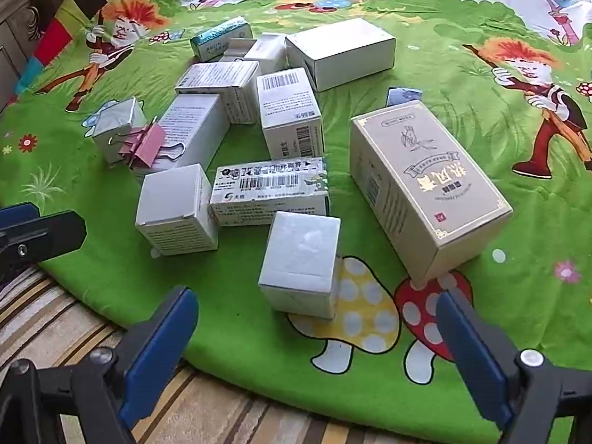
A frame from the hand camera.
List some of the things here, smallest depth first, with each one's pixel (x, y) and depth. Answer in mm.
small white box: [298, 274], 144 mm
beige cardboard box: [437, 209], 150 mm
small white box: [173, 213], 172 mm
pink binder clip: [141, 147], 194 mm
small white box: [249, 194], 196 mm
small white box: [290, 120], 207 mm
small white box: [195, 126], 224 mm
small white box: [113, 123], 237 mm
small white box: [234, 82], 242 mm
small white box: [333, 55], 265 mm
small white box: [269, 49], 302 mm
small white box: [212, 42], 335 mm

